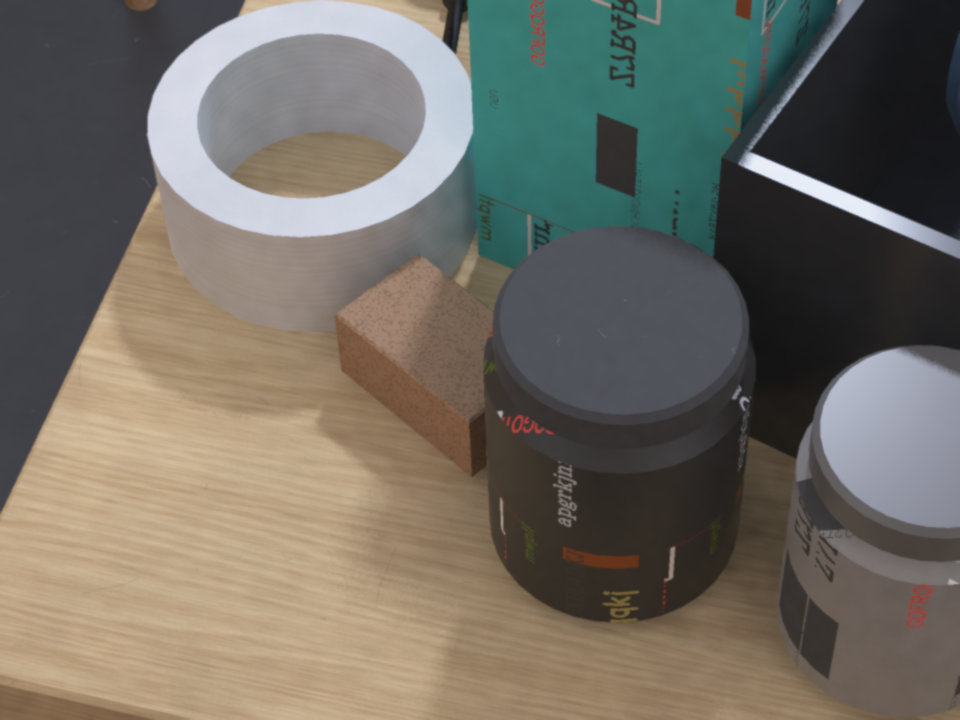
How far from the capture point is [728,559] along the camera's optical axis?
0.687 metres

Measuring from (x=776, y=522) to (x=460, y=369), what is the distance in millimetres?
109

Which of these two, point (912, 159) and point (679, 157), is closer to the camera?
point (679, 157)

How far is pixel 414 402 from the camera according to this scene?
0.716 metres

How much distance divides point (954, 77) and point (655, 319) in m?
0.129

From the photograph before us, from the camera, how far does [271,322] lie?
75.6cm

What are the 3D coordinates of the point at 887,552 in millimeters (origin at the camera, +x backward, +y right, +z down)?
(-600, 108, 51)

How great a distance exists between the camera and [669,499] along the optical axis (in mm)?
630

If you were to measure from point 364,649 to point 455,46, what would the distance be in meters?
0.251

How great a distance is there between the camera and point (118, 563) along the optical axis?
701 millimetres

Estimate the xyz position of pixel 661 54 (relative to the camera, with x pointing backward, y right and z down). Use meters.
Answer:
(-0.656, 0.052, -0.088)

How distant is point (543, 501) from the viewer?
63.9 cm

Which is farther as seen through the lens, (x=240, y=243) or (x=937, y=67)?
(x=937, y=67)

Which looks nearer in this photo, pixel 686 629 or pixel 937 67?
pixel 686 629

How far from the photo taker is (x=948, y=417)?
60.8 cm

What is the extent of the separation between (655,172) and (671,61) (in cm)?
4.9

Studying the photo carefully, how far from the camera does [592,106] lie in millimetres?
688
